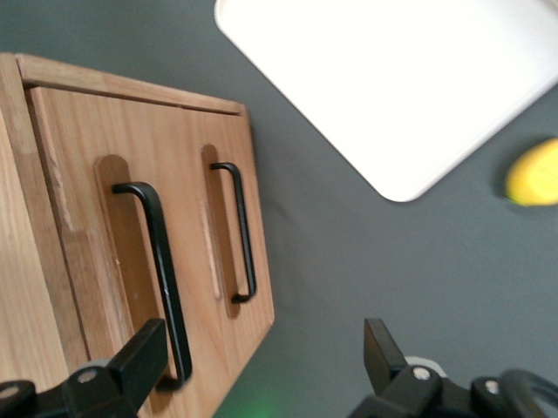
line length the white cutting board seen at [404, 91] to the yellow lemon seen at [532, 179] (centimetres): 18
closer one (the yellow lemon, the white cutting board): yellow lemon
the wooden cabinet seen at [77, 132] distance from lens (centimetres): 22
